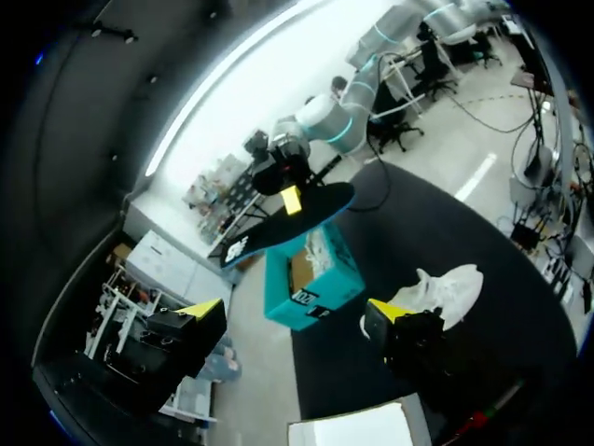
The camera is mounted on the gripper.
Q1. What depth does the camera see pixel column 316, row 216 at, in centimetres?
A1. Roughly 25.9 cm

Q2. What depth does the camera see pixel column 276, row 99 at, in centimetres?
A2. Roughly 262.4 cm

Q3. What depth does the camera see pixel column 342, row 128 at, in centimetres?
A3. Roughly 43.9 cm

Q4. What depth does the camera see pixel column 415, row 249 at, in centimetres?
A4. Roughly 48.0 cm

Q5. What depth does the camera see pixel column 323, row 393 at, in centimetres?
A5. Roughly 38.3 cm

